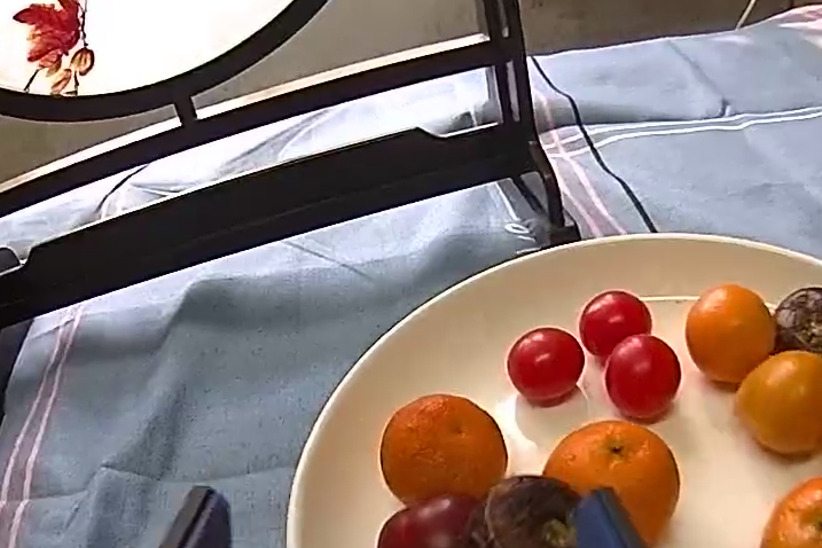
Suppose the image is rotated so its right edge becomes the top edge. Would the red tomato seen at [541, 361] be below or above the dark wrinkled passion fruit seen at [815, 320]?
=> below
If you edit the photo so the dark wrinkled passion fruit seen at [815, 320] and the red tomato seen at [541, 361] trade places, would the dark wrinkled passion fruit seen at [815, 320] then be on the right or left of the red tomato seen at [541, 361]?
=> left
